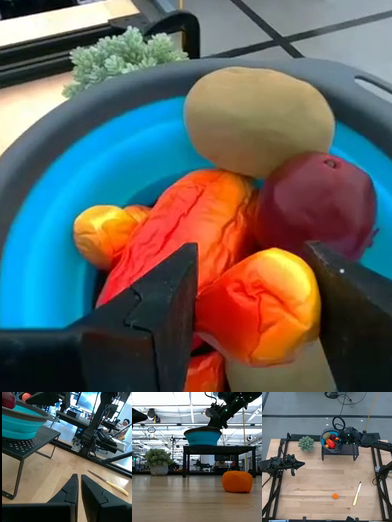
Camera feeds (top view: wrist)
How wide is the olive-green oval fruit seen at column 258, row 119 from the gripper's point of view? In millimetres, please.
68mm.
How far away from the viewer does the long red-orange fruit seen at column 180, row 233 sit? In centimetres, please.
15.2cm.
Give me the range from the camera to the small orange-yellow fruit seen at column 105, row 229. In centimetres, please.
16.0cm.
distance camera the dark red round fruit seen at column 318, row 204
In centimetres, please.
12.3cm.
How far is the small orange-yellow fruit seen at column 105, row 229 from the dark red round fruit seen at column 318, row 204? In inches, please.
3.7in.
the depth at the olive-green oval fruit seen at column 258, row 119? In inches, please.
5.9in.
